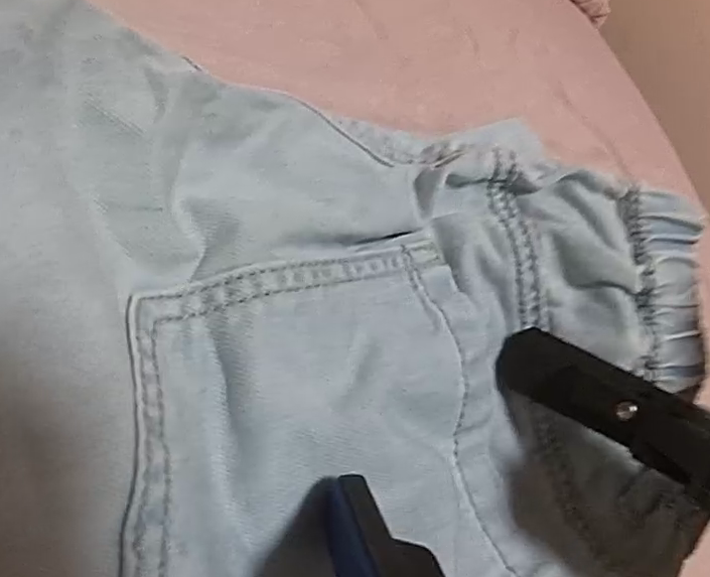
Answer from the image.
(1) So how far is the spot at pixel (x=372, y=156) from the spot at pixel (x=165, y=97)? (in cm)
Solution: 6.1 centimetres.
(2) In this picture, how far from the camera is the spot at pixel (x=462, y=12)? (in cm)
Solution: 37.4 centimetres.
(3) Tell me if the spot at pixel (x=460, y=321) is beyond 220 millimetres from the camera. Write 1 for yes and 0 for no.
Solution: 0
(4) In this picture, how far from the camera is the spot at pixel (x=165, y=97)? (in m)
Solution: 0.139 metres.
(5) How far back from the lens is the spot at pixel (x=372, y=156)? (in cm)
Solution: 17.4 centimetres.
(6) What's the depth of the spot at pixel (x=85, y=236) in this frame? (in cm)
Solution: 10.2 centimetres.
